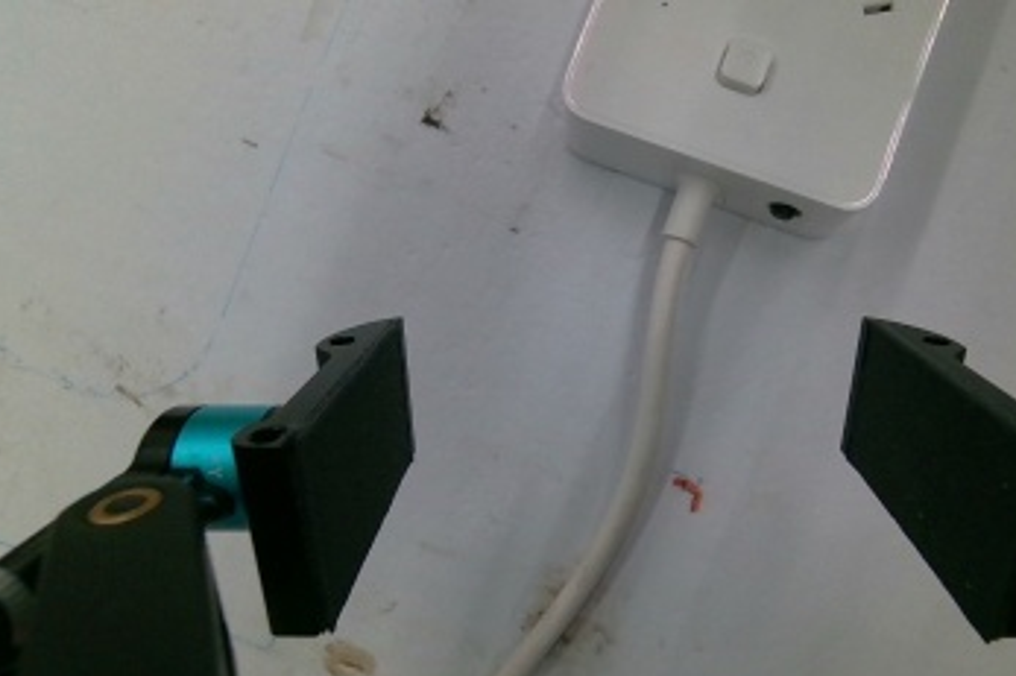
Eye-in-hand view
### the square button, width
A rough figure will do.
12 mm

